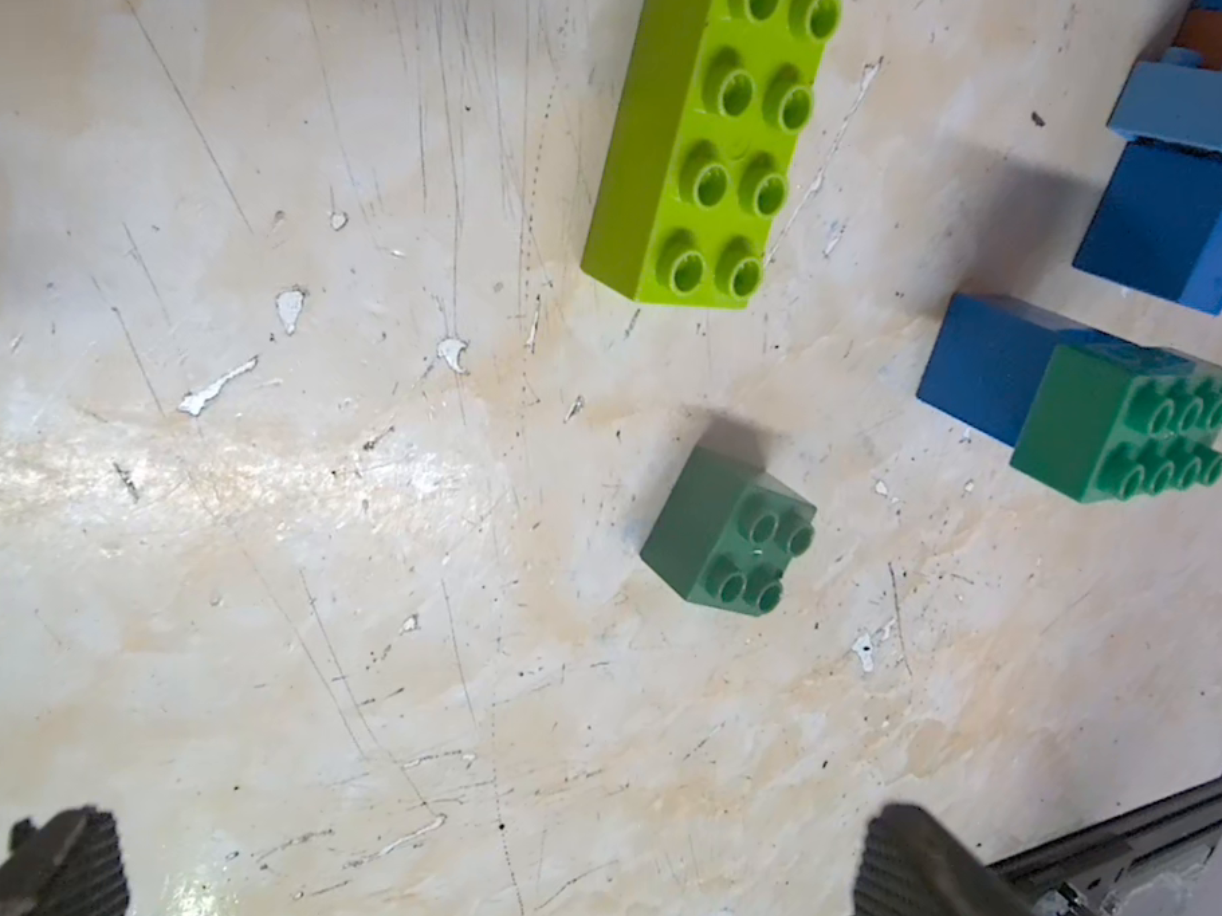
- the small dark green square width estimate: 3.6 cm
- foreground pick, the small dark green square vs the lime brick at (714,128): The lime brick
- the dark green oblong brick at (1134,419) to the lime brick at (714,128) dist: 12.7 cm
